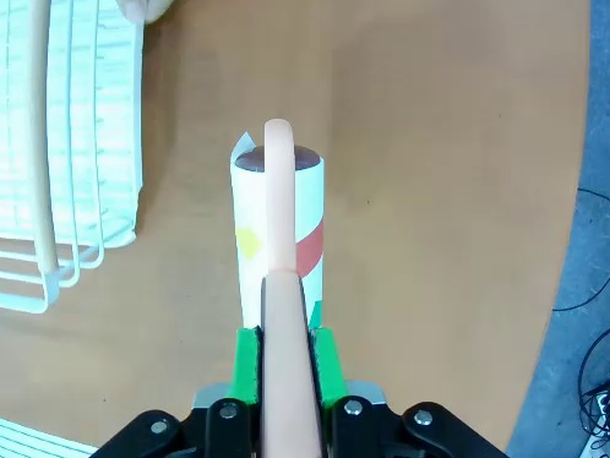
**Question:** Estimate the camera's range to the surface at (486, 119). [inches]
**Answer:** 13.1 inches, roughly.

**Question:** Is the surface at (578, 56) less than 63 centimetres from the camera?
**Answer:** Yes

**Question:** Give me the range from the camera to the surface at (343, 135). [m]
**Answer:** Roughly 0.347 metres.

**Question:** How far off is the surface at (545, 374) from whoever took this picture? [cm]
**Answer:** It's 116.5 centimetres away.

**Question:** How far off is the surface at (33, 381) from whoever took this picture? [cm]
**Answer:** It's 43.9 centimetres away.

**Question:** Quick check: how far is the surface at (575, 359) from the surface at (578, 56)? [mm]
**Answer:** roughly 1159 millimetres

